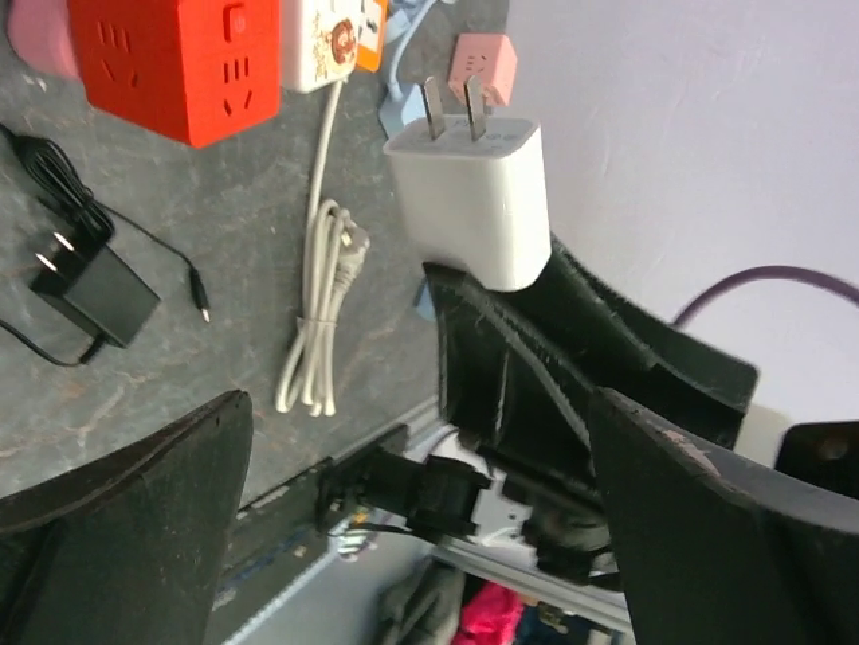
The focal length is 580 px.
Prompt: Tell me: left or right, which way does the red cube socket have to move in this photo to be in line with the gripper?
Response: right

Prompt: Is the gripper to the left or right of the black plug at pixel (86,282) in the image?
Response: right

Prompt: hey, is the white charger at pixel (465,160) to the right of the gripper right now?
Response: Yep.

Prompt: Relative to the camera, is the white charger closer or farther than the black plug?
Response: closer

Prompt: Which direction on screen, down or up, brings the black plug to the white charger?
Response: up

